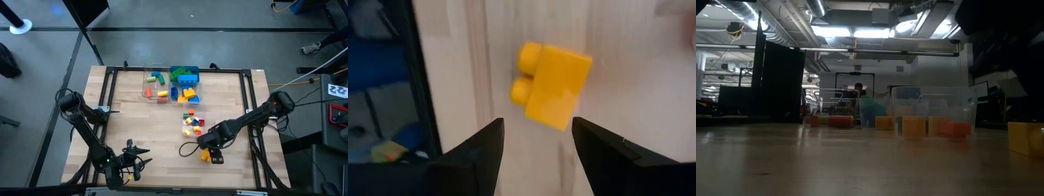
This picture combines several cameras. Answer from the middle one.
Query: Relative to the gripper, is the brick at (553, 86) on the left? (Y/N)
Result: N
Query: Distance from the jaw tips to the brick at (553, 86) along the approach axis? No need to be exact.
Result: 4cm
